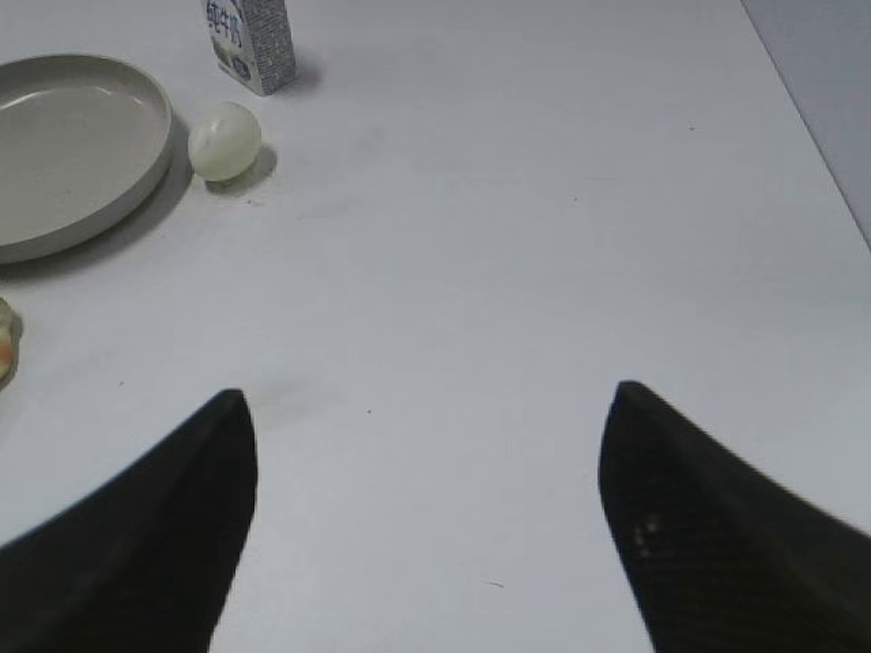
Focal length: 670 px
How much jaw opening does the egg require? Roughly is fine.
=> 5 cm.
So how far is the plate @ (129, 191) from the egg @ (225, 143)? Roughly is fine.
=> 7 cm.
